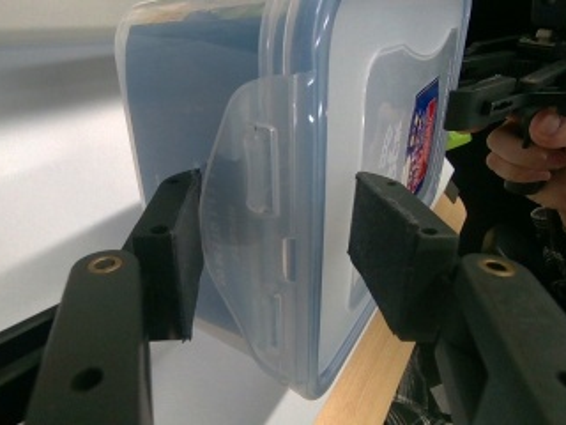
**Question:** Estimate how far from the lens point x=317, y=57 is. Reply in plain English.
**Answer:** Close to 3.7 inches.

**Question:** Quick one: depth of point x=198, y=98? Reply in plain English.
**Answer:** Estimated at 4.6 inches.

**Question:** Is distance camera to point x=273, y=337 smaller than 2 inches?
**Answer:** no

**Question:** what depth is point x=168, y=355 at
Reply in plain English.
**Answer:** Maybe 6.7 inches.

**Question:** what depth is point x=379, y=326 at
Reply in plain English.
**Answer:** Close to 11.1 inches.

